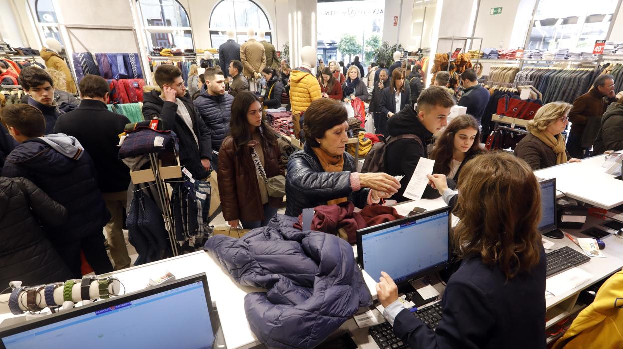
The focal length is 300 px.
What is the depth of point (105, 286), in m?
1.072
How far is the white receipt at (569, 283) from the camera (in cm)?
184.2
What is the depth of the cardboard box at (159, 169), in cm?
228.1
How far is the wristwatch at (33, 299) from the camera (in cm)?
102.4
